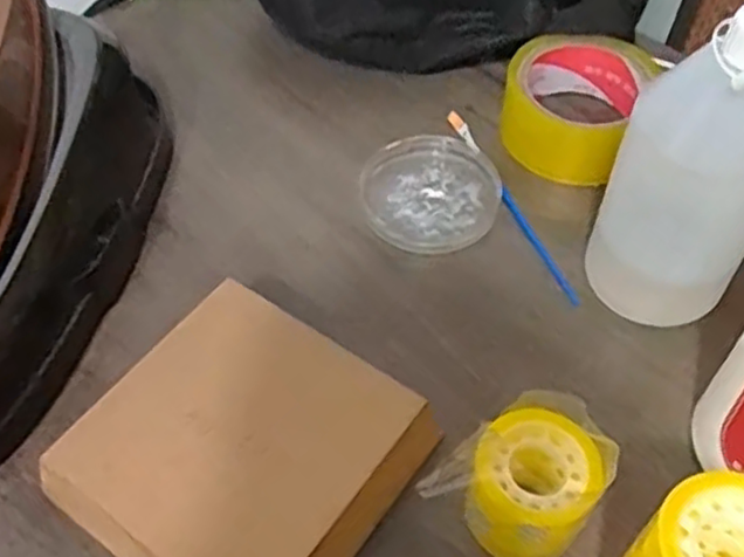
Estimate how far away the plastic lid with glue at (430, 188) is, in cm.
48.9
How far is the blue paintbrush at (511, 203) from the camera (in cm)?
48.7
